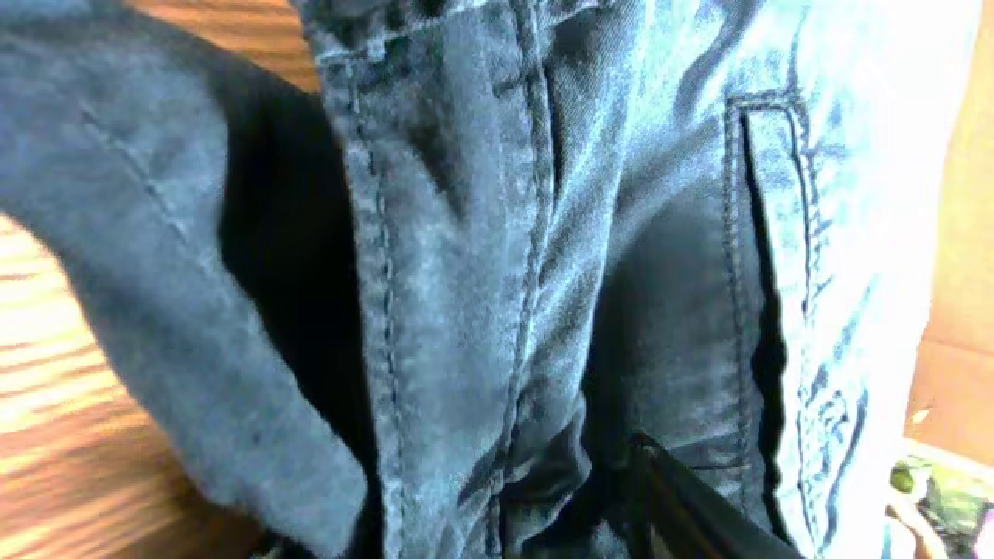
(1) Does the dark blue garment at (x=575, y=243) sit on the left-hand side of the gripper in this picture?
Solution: No
